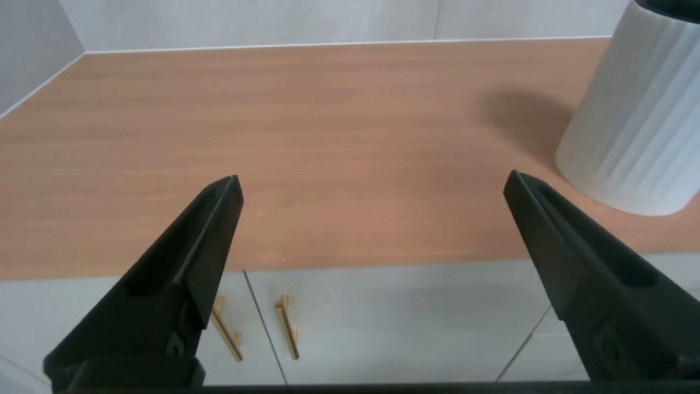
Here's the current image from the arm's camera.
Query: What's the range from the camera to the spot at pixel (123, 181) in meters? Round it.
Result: around 0.46 meters
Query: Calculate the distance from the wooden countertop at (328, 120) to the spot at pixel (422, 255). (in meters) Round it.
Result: around 0.29 meters
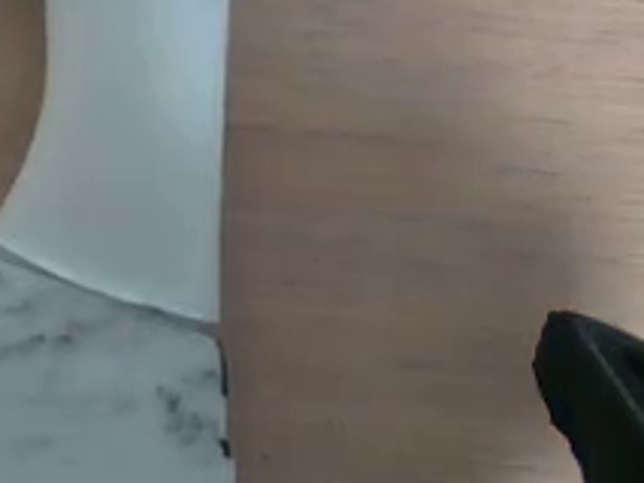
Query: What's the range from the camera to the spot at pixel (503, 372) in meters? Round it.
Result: around 0.15 meters
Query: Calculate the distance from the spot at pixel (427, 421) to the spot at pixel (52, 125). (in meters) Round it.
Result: around 0.07 meters
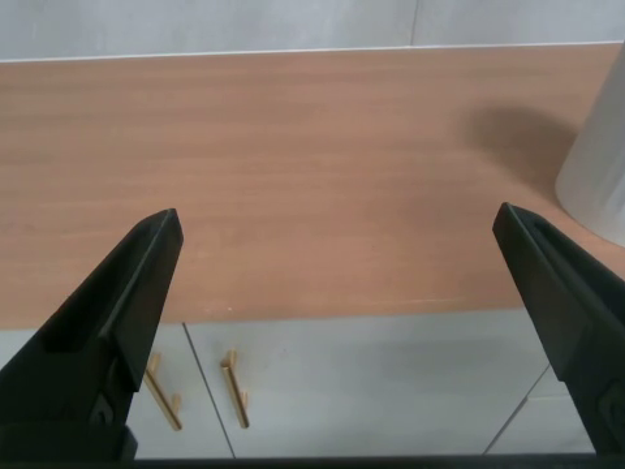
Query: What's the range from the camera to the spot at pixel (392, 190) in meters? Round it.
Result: around 0.49 meters
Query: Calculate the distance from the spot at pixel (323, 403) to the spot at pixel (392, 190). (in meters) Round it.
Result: around 0.28 meters
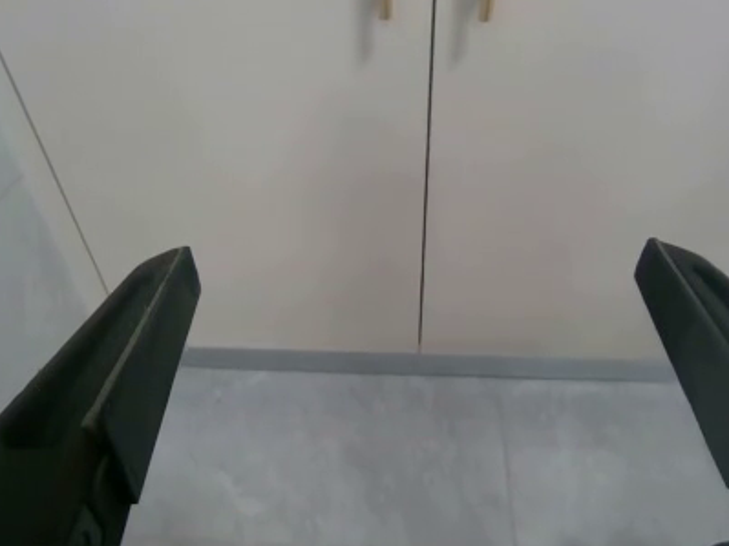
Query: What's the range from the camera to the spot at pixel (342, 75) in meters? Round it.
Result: around 0.57 meters
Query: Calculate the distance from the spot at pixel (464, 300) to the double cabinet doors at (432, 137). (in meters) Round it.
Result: around 0.25 meters
